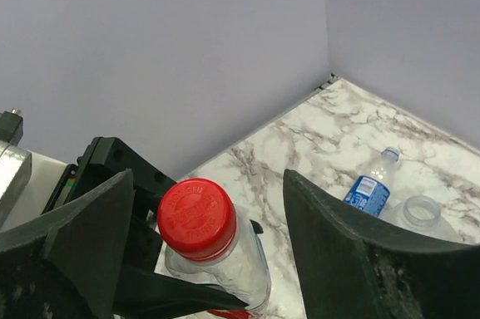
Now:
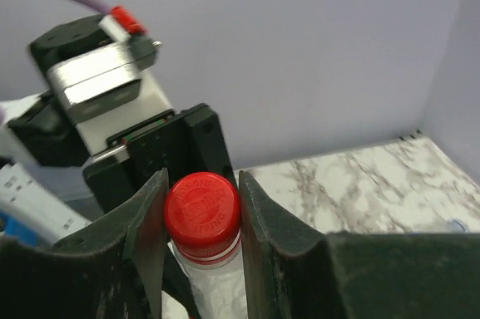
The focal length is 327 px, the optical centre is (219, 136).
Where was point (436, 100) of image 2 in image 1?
[335, 41]
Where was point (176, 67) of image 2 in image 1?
[69, 107]
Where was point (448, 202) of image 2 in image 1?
[377, 132]
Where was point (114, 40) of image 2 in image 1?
moved
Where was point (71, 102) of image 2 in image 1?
moved
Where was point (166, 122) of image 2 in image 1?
moved
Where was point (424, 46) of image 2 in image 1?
out of view
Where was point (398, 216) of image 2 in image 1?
[339, 164]
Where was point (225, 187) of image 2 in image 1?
moved
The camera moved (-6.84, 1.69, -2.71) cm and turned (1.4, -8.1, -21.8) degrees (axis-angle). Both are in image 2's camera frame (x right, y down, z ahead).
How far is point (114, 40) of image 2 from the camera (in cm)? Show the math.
Same point in image 1: it moved, so can't triangulate
Estimated depth ≈ 17.7 cm
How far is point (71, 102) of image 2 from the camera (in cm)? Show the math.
Same point in image 1: it moved, so can't triangulate
Estimated depth ≈ 15.4 cm
